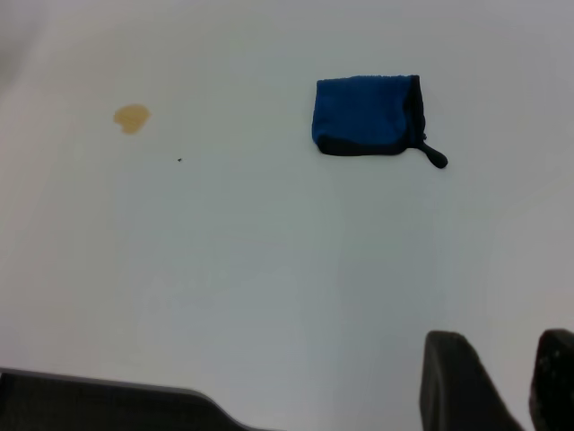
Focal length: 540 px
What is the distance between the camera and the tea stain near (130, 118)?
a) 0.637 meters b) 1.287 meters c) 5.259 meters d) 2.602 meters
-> a)
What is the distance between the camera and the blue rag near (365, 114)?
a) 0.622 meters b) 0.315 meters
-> a)
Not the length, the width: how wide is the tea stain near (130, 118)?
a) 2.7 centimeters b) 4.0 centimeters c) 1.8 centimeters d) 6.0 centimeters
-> b)
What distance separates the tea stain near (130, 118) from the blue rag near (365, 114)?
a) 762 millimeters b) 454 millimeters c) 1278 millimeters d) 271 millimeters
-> d)
